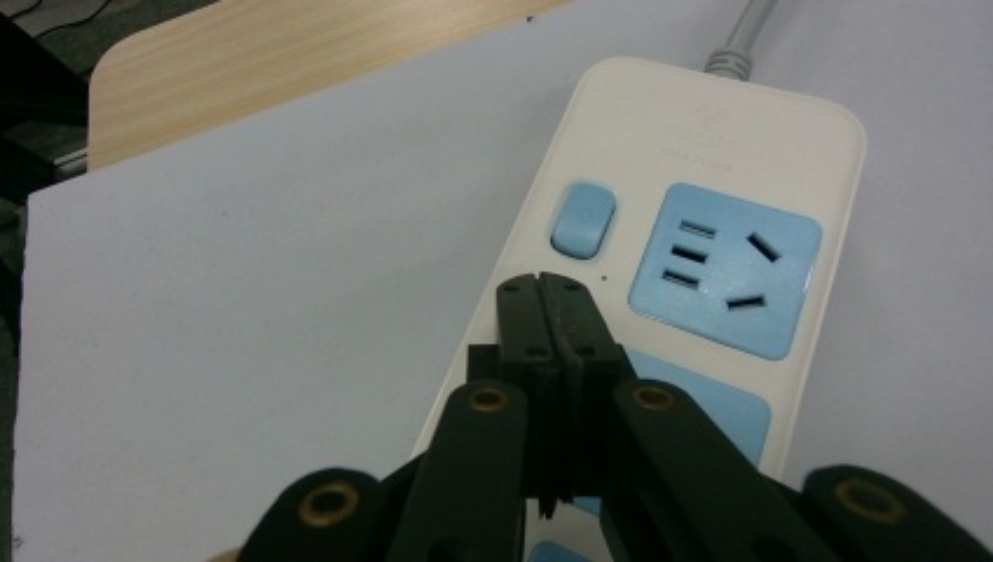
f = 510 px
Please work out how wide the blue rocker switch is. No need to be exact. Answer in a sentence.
The span of the blue rocker switch from edge to edge is 1 centimetre.
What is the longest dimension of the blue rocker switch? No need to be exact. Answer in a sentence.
Measured end to end, the blue rocker switch is approximately 2 centimetres.
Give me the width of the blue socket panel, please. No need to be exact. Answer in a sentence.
The breadth of the blue socket panel is about 3 centimetres.
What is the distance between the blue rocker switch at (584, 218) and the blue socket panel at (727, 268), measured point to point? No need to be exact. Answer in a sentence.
Taking depth into account, the blue rocker switch and the blue socket panel are 3 centimetres apart.
